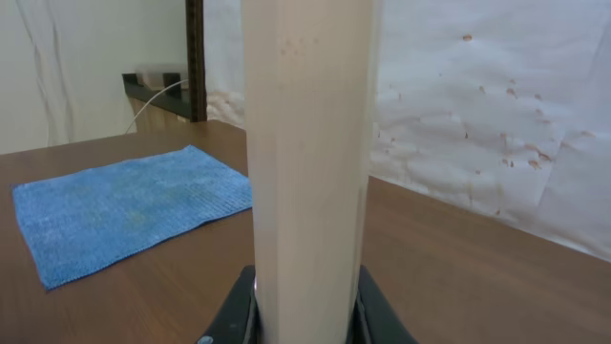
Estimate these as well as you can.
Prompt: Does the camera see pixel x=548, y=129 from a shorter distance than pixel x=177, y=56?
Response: yes

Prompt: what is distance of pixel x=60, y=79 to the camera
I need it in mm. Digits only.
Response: 1182

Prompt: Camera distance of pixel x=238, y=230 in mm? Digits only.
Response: 411

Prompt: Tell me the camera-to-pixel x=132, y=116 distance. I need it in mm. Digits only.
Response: 1380

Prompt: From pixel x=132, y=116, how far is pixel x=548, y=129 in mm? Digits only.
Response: 1473

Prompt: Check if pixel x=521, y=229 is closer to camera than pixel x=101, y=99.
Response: yes

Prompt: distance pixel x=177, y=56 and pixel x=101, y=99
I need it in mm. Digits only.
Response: 374

